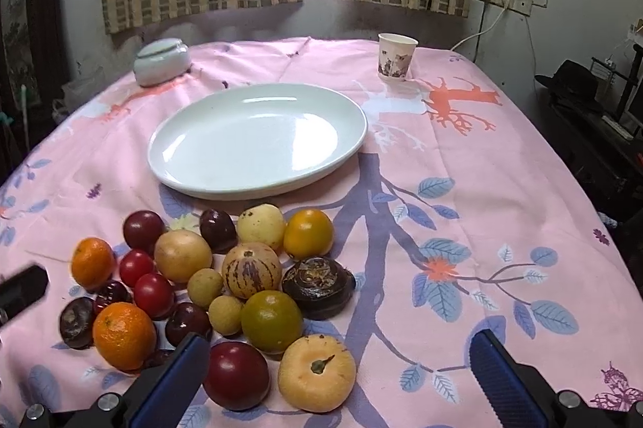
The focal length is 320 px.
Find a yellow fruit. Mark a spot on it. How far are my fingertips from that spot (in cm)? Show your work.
Where the fingertips would meet: at (343, 331), depth ≈ 12.9 cm
Yellow fruit: at (309, 232), depth ≈ 22.6 cm
Ahead = object depth - fingertip depth = 22.6 - 12.9 = 9.7 cm
Right of the fingertips ≈ -2.4 cm
Down from the fingertips ≈ -4.6 cm
Total distance = √(ahead² + right² + down²) = √(9.7² + (-2.4)² + (-4.6)²) = 11.0 cm
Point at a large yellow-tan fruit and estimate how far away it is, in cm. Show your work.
Pixel: (252, 267)
Edge pixels: (222, 277), (279, 260)
Apparent size = √((279 - 222)² + (277 - 260)²) = 59 px
Physical size ≈ 4.0 cm
Depth = focal length · physical size / apparent size = 320 · 4.0 / 59 = 21.7 cm
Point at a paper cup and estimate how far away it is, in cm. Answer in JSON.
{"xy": [397, 48], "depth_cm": 46.5}
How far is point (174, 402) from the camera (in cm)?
7.6
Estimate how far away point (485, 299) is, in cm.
21.8
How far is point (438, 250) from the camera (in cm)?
25.2
